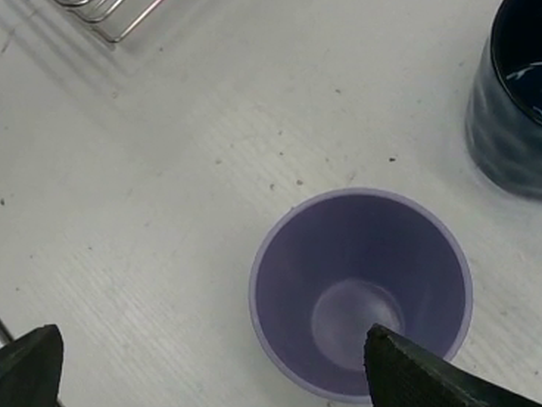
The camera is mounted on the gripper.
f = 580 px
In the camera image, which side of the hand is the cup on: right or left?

Right

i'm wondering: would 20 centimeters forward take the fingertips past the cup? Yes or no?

Yes

